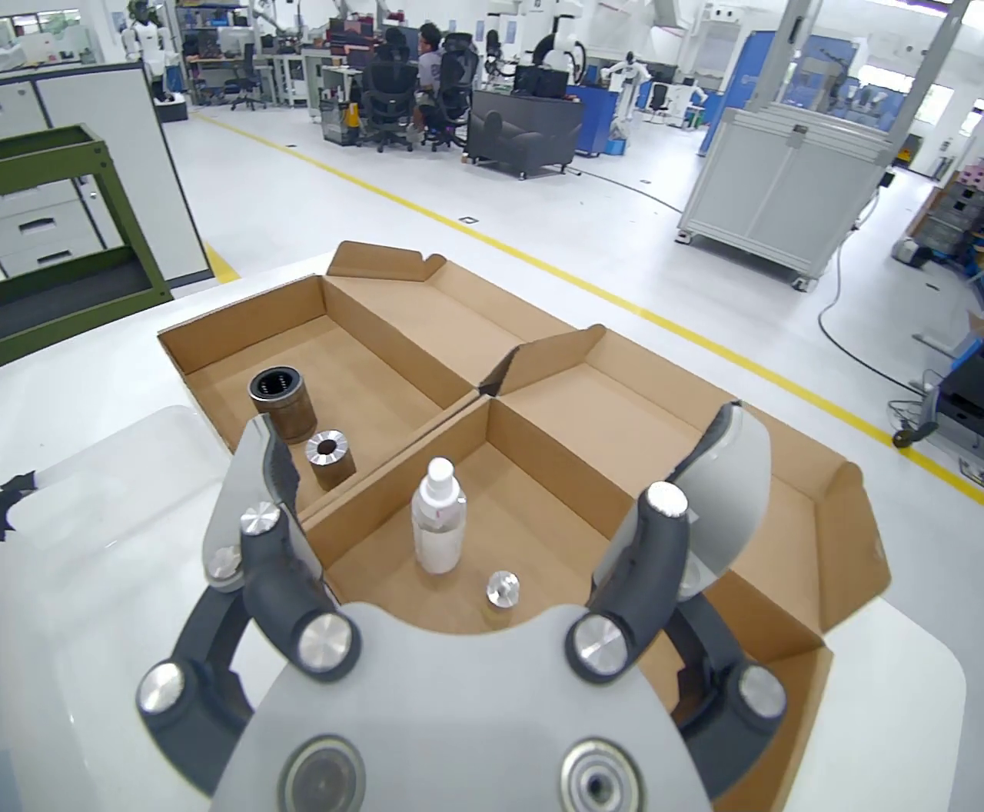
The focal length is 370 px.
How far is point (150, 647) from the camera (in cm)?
25.6
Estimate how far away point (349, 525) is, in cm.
30.2
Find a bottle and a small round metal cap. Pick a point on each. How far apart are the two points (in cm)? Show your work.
Bottle: pixel (437, 525), depth ≈ 25.1 cm
Small round metal cap: pixel (501, 590), depth ≈ 26.3 cm
Offset across the image ≈ 6.9 cm
Depth offset = 26.3 − 25.1 = 1.2 cm
Total distance = √(offset across the image² + depth offset²) = √(6.9² + 1.2²) = 7.0 cm
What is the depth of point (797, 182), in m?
1.85
